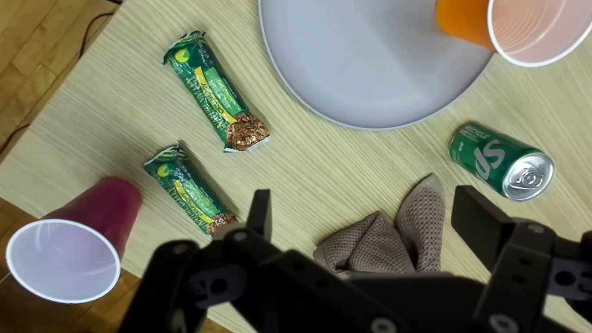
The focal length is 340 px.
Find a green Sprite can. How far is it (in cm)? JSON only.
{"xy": [490, 155], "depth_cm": 34.8}
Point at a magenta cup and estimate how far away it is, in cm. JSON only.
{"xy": [111, 208], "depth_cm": 33.9}
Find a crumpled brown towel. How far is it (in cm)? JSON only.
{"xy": [370, 245], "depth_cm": 42.7}
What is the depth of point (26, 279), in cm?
30.5
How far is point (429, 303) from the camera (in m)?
0.083
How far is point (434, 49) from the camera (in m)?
0.373
